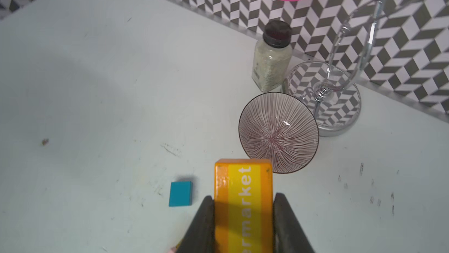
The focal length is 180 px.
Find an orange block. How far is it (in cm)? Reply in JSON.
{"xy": [242, 177], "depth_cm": 8.0}
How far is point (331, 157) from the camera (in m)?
0.300
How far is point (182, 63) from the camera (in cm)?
38.3
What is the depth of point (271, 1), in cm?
35.7
